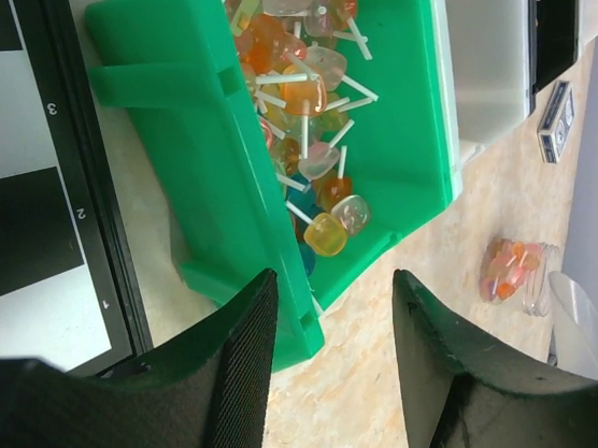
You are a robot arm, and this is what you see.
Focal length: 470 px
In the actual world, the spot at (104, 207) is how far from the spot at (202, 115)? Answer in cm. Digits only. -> 5.5
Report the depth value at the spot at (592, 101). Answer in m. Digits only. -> 0.777
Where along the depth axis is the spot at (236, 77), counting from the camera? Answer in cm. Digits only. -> 13.0
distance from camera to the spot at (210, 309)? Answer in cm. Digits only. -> 23.9
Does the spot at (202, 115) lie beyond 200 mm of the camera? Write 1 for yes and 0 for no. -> 0
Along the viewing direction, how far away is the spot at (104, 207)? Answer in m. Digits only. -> 0.170
